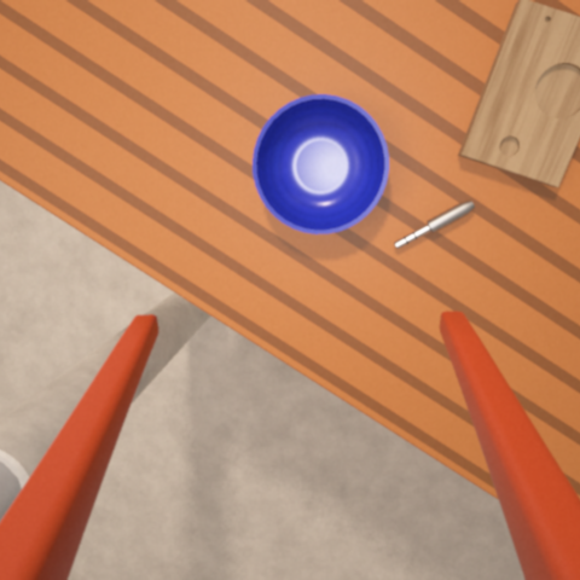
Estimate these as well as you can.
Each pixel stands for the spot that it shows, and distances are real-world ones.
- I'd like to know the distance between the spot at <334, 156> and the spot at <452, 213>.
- Roughly 10.0 cm
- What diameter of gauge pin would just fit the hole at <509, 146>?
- Roughly 1.5 cm
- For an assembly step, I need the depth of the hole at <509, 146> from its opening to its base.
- Roughly 0.4 cm
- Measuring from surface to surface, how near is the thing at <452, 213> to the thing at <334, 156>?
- Roughly 3.7 cm
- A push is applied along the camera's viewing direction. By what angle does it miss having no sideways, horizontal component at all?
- Roughly 13 degrees
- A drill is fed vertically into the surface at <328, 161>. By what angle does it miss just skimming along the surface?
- Roughly 90 degrees
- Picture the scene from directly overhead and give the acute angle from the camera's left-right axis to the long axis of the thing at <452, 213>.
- Roughly 30 degrees
